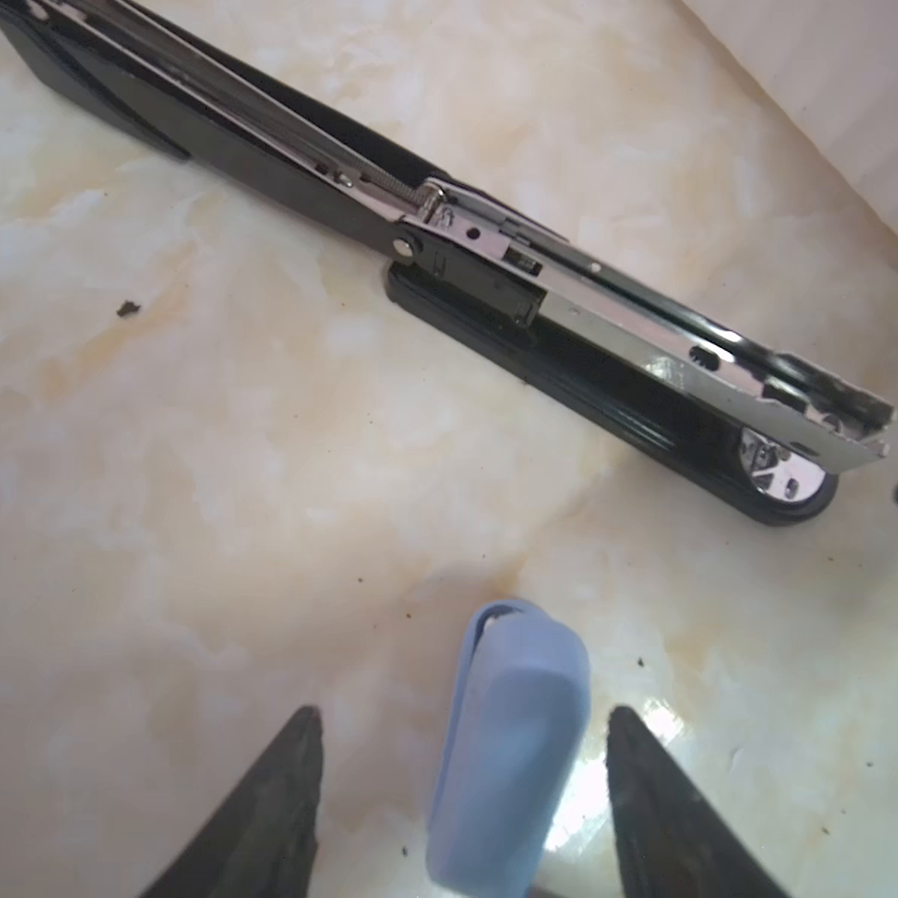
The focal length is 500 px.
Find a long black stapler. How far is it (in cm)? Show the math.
Location: (722, 406)
Edges: (393, 299), (456, 181)
Size in pixels = sqrt((456 - 393)^2 + (299 - 181)^2) = 134 px
Real size ≈ 3.7 cm
Distance from the camera = focal length * real size / size in pixels = 500 * 3.7 / 134 = 13.8 cm
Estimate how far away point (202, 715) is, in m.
0.13
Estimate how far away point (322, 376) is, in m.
0.15
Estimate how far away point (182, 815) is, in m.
0.13
